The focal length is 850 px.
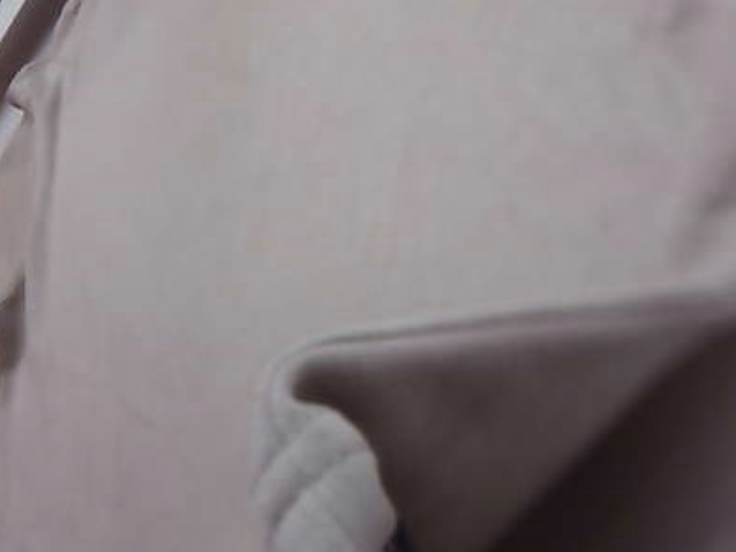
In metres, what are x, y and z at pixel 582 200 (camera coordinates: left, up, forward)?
(-0.057, 0.020, 0.224)

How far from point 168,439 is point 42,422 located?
0.16m

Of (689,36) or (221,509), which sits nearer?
(689,36)

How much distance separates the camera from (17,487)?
1.731 ft

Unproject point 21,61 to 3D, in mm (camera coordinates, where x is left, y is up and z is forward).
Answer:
(313, 196, 794)

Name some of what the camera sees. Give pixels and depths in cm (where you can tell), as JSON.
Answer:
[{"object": "thick hem band", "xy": [305, 492]}, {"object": "cloth", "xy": [392, 95], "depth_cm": 30.4}]

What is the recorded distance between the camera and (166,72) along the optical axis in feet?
1.60

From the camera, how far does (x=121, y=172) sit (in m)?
0.51

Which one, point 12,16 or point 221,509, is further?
point 12,16

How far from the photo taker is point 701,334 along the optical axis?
18.5 centimetres

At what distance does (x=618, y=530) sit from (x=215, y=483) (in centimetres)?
19.3

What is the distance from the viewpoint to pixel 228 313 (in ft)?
1.21

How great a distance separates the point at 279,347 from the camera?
0.33m

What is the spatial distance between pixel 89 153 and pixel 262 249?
0.25m

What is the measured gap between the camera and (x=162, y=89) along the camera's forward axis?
486 millimetres

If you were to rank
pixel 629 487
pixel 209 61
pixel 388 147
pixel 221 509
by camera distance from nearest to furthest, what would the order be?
pixel 629 487, pixel 388 147, pixel 221 509, pixel 209 61

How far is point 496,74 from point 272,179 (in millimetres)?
131

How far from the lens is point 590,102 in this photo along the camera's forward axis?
228mm
